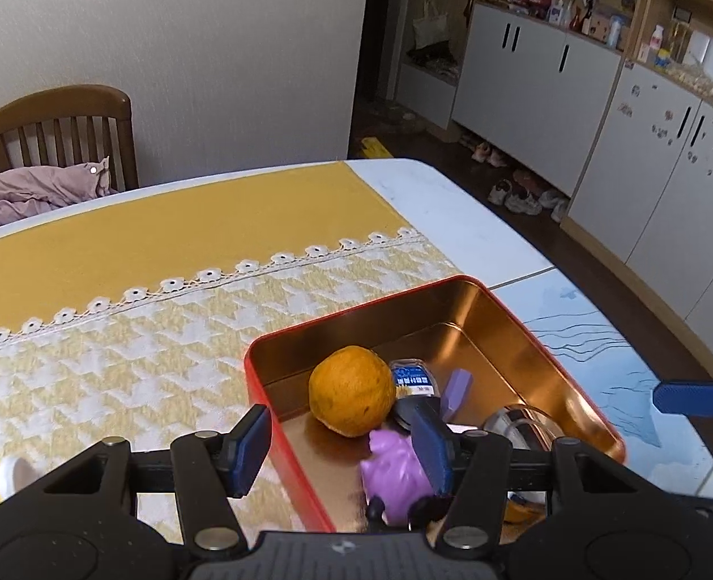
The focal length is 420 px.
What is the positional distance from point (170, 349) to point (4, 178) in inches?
32.30

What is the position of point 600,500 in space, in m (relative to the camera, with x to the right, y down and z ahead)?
(0.045, 0.037, 0.060)

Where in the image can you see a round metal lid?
[522,422]

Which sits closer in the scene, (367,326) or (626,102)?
(367,326)

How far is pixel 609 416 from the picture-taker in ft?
1.029

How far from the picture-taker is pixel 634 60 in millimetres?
1386

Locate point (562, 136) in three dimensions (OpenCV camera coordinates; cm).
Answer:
(104.0, -78.0, 186.5)

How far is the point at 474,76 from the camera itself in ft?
7.352

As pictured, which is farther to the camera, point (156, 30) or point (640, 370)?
point (156, 30)

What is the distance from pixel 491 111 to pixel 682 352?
5.409 ft

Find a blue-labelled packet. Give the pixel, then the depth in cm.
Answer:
[413, 375], 28.9 cm

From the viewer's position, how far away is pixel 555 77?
1770 millimetres

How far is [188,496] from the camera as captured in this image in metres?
0.068

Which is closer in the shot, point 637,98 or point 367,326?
point 367,326

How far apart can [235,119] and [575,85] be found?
160.2 cm

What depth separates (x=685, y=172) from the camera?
133.9 cm

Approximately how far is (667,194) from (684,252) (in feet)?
0.857

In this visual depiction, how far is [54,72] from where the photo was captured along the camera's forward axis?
755mm

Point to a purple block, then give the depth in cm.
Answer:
[455,392], 27.9 cm

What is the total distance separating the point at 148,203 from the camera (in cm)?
44.5
